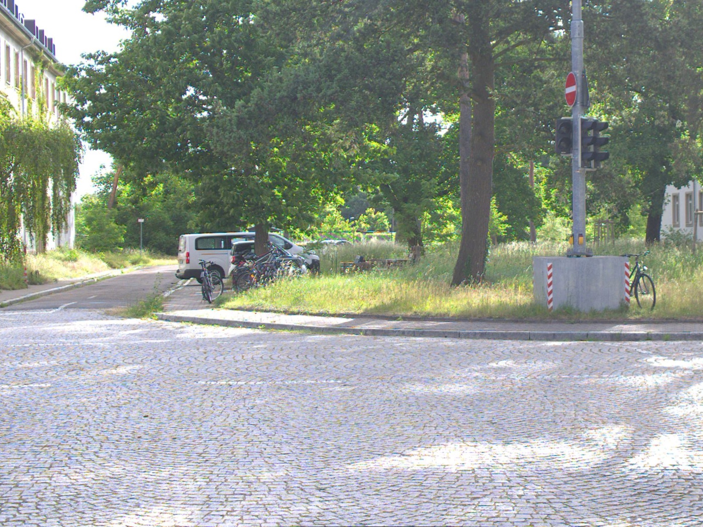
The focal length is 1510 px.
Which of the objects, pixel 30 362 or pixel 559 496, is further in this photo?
pixel 30 362

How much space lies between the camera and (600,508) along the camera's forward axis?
331 inches

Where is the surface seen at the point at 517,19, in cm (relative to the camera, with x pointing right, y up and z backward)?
(321, 468, -2900)

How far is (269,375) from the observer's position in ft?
54.8

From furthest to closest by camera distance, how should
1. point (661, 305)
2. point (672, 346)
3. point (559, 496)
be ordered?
point (661, 305)
point (672, 346)
point (559, 496)

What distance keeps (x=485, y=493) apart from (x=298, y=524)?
1.53 m

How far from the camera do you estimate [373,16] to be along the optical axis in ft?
97.4

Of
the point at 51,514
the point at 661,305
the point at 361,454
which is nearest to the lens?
the point at 51,514

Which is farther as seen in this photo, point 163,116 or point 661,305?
point 163,116

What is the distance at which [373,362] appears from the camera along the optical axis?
18154mm

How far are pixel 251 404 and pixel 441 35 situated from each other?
18676mm

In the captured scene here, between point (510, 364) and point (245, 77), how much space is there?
27398mm

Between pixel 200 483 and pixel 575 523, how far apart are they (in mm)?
2426

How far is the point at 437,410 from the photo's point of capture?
44.0 ft

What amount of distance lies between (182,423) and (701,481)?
469 cm

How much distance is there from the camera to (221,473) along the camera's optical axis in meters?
9.70

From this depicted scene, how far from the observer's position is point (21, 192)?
181 feet

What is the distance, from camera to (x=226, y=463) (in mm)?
10145

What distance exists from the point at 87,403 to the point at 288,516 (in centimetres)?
588

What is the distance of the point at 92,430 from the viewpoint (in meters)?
12.0

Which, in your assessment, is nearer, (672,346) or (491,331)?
(672,346)

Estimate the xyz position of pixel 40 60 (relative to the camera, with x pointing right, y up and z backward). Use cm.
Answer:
(-1639, 1064, -7958)

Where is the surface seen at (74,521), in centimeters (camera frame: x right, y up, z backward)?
(-148, -136, -804)
